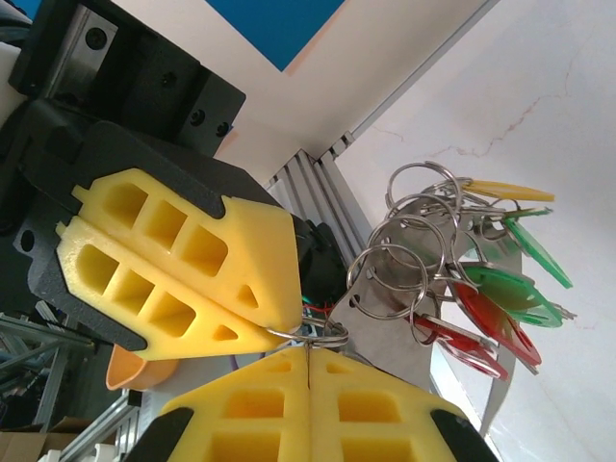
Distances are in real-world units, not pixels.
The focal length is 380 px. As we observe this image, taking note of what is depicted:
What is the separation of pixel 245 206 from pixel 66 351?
3.965 metres

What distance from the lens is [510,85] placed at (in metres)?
0.439

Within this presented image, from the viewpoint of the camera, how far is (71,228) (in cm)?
9.7

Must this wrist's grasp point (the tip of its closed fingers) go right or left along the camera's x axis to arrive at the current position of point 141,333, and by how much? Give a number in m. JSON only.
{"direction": "left", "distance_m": 0.045}

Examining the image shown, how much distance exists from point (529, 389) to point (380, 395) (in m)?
0.287

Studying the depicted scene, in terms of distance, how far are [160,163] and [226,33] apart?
547 millimetres

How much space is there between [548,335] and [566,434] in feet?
0.229

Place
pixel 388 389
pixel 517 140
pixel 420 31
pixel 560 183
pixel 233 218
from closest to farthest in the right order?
pixel 388 389 → pixel 233 218 → pixel 560 183 → pixel 517 140 → pixel 420 31

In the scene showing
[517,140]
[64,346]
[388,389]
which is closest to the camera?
[388,389]

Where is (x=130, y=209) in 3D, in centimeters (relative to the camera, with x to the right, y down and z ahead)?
(-4.6, -0.6, 9.9)

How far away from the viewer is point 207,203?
0.090 metres

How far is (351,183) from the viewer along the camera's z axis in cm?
56.4

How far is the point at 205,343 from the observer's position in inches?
3.80

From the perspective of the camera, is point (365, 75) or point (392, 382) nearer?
point (392, 382)

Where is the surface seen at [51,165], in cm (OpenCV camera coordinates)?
(-6.5, -1.7, 9.5)

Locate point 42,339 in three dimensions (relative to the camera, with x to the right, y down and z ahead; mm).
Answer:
(-2248, 925, 3197)

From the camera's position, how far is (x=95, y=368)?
313.7cm

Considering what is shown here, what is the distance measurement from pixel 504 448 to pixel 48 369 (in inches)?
152.01

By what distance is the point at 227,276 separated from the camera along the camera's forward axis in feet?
0.307

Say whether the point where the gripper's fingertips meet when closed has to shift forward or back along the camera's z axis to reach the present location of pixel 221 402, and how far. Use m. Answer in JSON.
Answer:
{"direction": "back", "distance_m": 0.028}

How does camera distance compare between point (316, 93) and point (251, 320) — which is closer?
point (251, 320)

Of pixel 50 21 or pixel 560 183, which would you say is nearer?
pixel 50 21

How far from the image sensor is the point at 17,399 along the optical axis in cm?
294.1

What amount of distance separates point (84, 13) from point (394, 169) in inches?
17.65

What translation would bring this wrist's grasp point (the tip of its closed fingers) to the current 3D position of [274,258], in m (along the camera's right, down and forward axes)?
(-0.010, -0.026, 0.006)

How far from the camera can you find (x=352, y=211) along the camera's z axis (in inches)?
21.10

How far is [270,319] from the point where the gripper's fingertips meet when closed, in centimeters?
1.5
